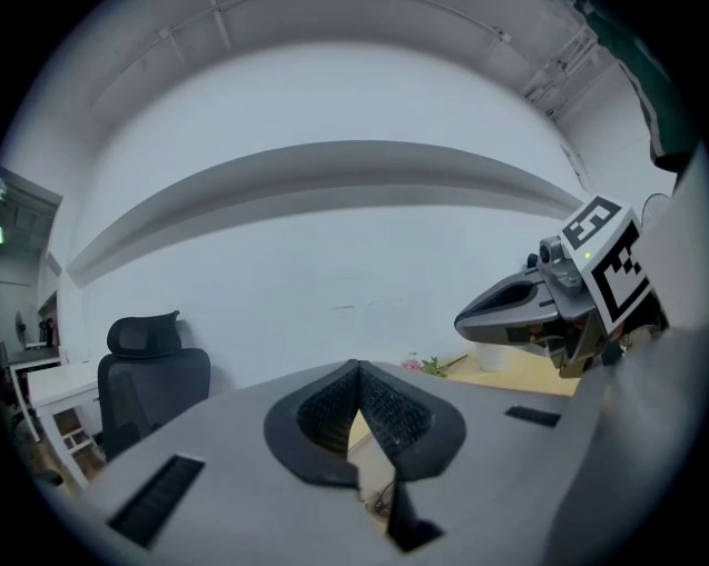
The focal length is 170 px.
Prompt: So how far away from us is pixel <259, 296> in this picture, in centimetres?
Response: 50.2

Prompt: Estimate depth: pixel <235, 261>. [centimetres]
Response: 50.0

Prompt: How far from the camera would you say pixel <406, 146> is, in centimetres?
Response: 44.0

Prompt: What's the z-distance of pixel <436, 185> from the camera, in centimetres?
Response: 59.7

